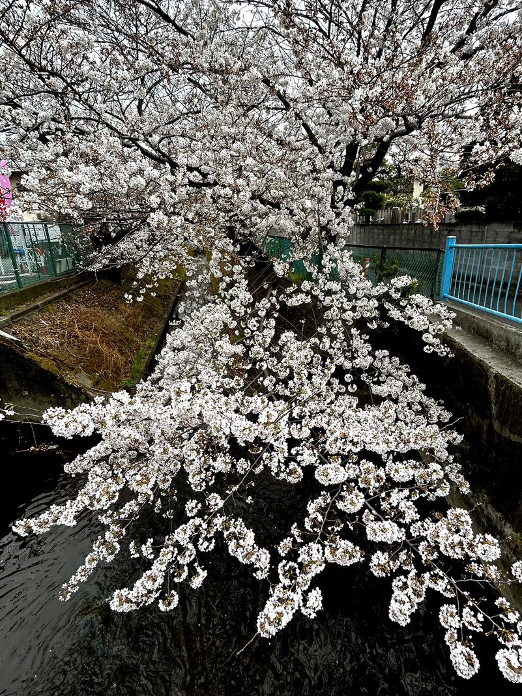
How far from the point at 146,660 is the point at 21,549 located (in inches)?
128

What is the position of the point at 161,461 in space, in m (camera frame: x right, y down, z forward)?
(-1.65, 1.90, 5.26)

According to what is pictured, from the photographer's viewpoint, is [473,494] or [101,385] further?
[101,385]

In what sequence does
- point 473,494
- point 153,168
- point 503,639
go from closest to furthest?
1. point 503,639
2. point 473,494
3. point 153,168

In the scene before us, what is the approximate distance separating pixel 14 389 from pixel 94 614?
5.37 m

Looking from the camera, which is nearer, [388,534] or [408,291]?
[388,534]

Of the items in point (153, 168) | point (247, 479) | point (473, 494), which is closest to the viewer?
point (473, 494)

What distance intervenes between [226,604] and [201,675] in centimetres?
82

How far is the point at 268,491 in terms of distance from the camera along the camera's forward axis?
649cm

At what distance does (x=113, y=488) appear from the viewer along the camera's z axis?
4751 millimetres

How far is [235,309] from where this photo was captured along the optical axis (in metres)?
7.73

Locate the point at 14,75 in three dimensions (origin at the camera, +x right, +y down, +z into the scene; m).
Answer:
(-5.91, -6.55, 7.55)

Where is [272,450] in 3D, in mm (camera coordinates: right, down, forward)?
(242, 2075, 6229)

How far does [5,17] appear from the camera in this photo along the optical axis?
20.3 ft

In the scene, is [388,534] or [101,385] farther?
[101,385]

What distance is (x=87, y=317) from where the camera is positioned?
10.2 metres

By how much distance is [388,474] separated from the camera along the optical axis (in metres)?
5.21

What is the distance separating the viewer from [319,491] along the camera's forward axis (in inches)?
253

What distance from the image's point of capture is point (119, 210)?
7227 millimetres

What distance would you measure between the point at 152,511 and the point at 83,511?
1479 mm

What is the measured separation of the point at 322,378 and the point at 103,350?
22.0 ft

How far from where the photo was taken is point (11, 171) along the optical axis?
27.4 feet

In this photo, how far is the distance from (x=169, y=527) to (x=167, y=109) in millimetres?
11955
